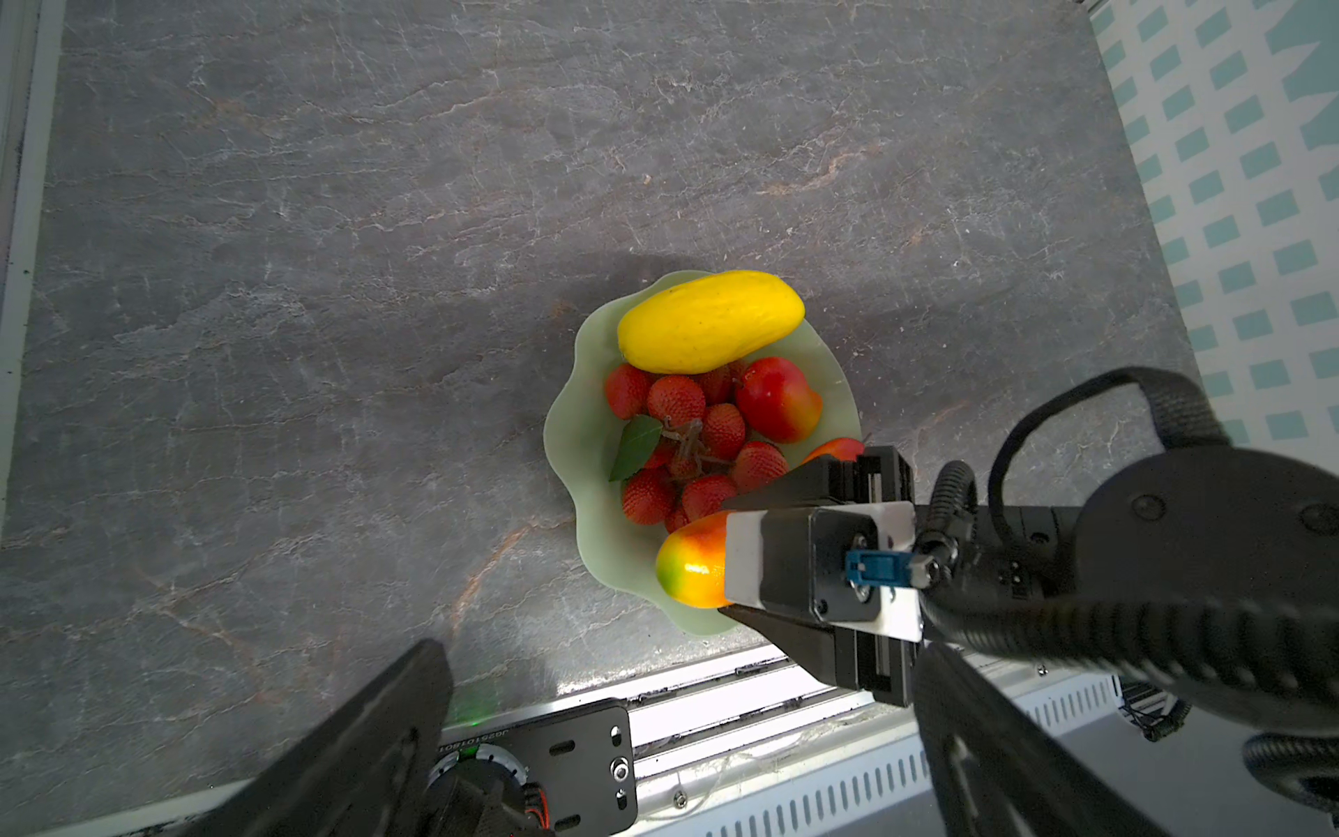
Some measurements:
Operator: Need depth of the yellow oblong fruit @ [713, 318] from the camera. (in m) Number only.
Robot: 0.289
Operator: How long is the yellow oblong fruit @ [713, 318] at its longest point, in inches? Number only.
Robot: 4.7
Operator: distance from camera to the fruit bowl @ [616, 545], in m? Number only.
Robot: 0.300
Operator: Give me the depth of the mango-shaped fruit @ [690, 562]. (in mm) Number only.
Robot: 238
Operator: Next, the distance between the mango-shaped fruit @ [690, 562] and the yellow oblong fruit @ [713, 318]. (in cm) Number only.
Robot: 13.6
